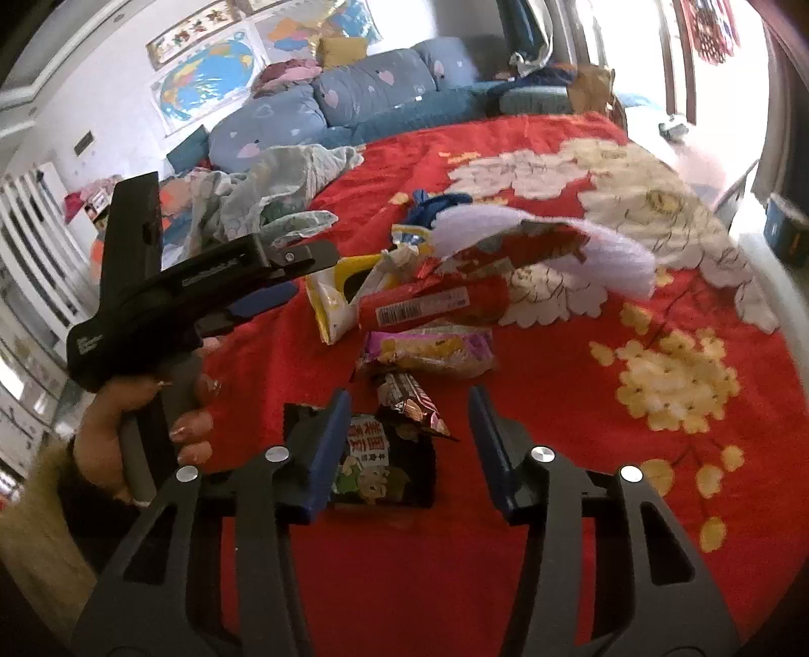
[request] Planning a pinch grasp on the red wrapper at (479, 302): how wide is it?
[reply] 2.5 cm.
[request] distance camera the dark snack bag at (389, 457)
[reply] 12.9 cm.
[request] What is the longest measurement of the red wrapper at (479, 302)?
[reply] 9.3 cm.
